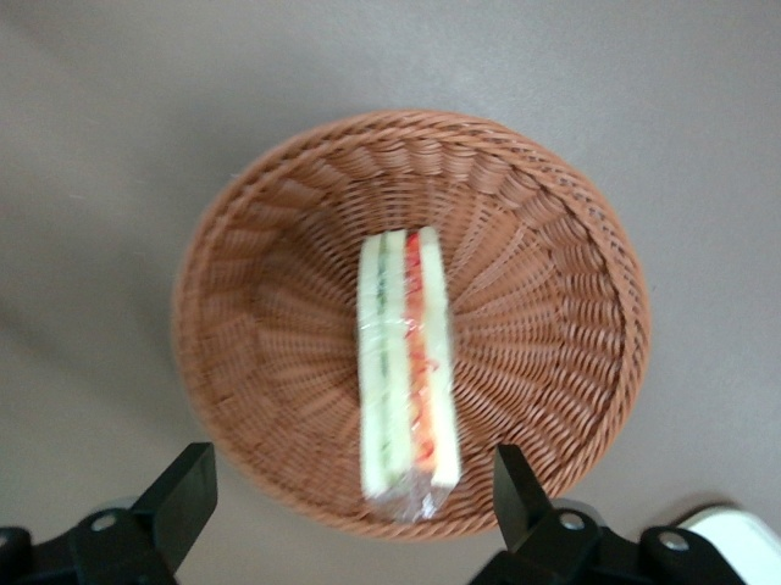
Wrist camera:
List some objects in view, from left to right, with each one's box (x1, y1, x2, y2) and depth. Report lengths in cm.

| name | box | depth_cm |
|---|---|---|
| brown wicker basket | [175, 111, 649, 540] | 32.5 |
| wrapped sandwich | [358, 228, 461, 522] | 23.9 |
| white plastic object | [681, 506, 781, 585] | 40.8 |

